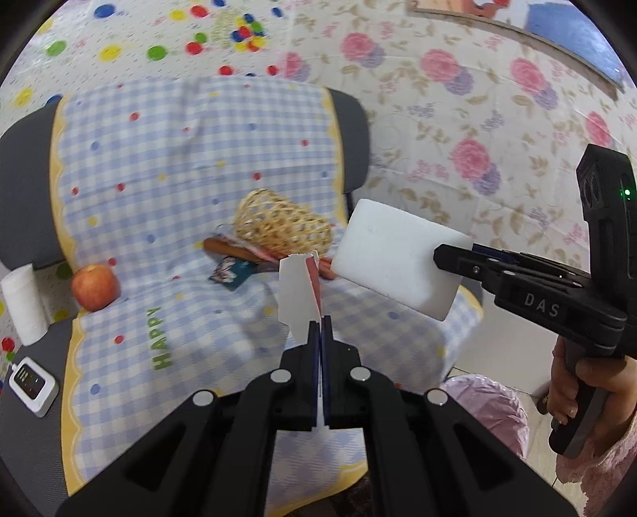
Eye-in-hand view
The width across the woven basket at pixel x=270, y=221 works out to 7.4 cm.
